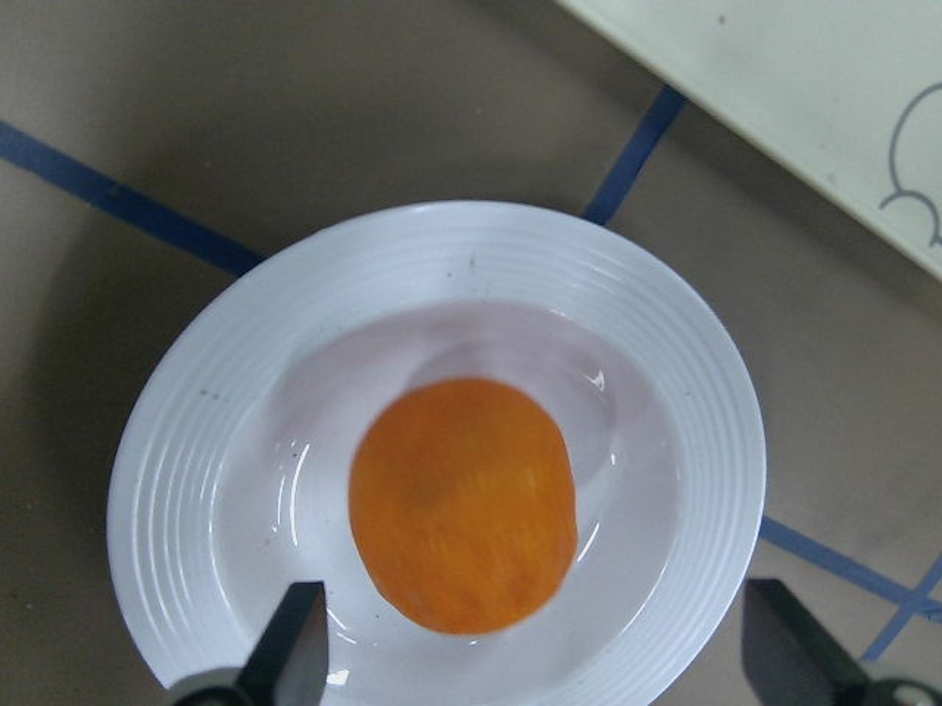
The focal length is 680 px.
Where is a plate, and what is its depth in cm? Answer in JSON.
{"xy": [398, 300], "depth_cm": 21.4}
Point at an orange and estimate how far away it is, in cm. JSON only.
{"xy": [462, 493], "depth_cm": 22.9}
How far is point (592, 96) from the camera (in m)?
0.233
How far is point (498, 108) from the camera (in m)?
0.229
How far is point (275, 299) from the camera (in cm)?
20.4
